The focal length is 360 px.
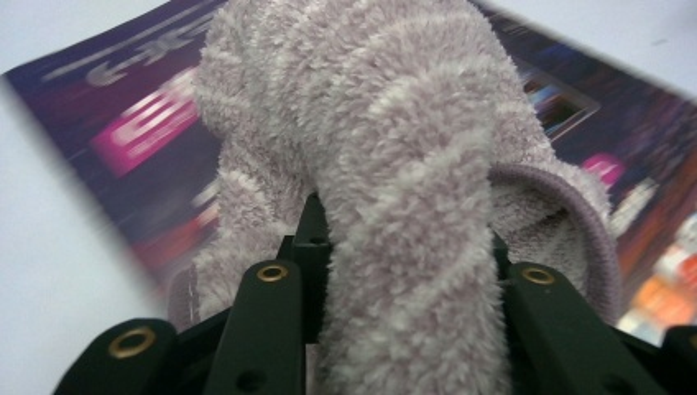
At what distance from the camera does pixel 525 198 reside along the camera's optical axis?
0.095 meters

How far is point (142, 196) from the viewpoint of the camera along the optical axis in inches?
5.40

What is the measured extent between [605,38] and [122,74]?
0.748 feet

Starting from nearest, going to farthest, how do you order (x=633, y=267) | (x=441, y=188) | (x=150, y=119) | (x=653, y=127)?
(x=441, y=188) → (x=633, y=267) → (x=653, y=127) → (x=150, y=119)

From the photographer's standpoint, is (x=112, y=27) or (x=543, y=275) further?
(x=112, y=27)

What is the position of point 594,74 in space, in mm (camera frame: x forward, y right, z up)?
(146, 101, 51)

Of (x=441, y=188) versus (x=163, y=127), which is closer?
(x=441, y=188)

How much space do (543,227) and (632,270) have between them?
3.8 centimetres

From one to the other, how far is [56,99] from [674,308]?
0.833ft

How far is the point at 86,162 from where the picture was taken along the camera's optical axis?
149 millimetres

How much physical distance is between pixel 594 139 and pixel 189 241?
151 millimetres

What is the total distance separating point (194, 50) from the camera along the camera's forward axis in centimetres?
17.3

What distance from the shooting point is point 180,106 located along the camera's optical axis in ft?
0.509

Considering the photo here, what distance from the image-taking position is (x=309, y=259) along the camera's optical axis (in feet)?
0.244

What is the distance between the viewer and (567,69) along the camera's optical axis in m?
0.149

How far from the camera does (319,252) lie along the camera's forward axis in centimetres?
7.4

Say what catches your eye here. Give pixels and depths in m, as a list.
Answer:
- magazine (124, 132): 0.153 m
- sock (395, 124): 0.067 m

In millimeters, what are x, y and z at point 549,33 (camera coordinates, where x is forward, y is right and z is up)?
(166, 94, 77)
